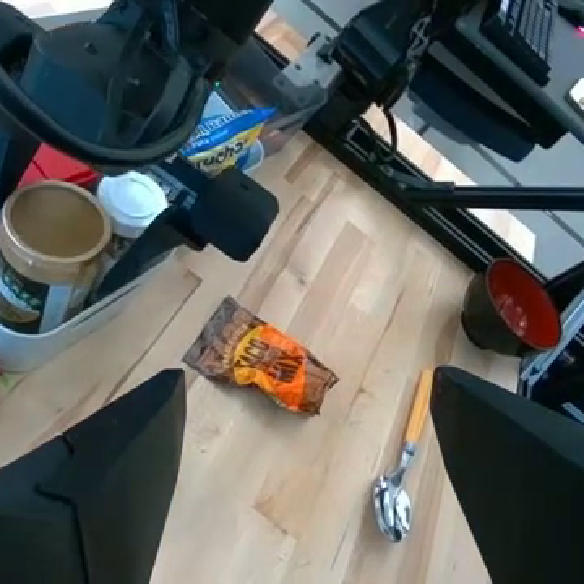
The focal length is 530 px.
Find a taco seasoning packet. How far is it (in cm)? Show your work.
Pixel: (244, 354)
Endpoints: (204, 328), (319, 404)
Apparent span = √((319 − 204)² + (404 − 328)²) = 138 px
Physical span ≈ 11.4 cm
Depth = focal length × physical span / apparent span = 530 × 11.4 / 138 = 43.8 cm
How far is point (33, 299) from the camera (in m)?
0.306
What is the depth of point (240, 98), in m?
0.604
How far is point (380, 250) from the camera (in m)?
0.605
